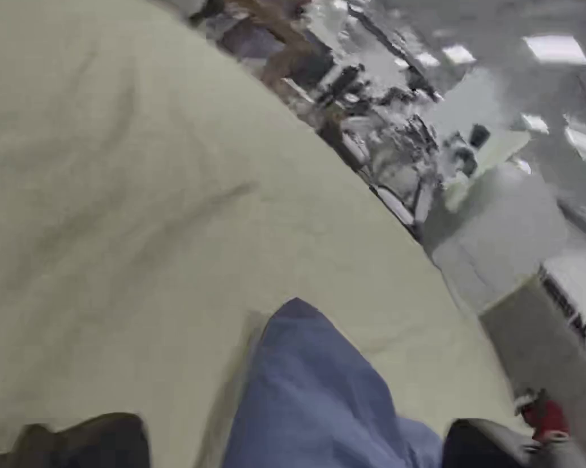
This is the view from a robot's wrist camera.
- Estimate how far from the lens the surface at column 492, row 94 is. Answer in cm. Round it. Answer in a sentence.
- I'd say 495 cm.
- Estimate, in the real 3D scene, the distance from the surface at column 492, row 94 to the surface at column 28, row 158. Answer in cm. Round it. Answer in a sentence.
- I get 669 cm.
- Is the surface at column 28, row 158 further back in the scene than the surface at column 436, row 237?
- no
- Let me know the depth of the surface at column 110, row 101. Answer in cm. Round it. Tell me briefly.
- 27 cm, roughly.
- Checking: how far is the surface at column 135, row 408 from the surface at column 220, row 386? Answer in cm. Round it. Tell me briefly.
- Somewhere around 5 cm.
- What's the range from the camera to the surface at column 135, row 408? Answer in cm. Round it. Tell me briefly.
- Approximately 12 cm.
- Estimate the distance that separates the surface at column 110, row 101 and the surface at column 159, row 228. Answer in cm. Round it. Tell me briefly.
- Around 17 cm, point to point.
